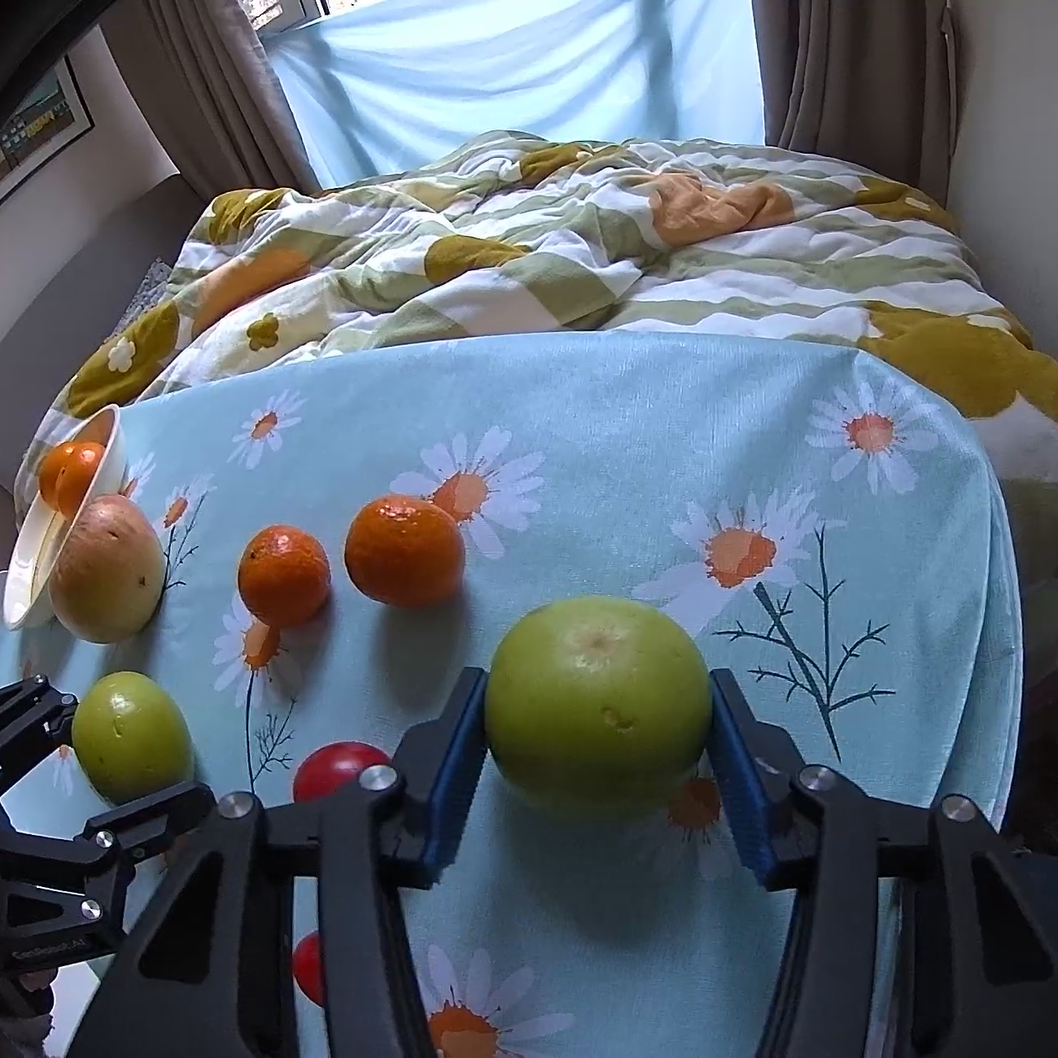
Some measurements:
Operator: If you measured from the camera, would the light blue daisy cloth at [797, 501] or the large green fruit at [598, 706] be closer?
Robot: large green fruit
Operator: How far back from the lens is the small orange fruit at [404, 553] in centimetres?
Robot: 13.5
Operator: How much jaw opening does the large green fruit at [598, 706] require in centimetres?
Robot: 4.7
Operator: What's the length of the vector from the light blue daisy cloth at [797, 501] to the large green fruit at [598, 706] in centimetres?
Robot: 10.4
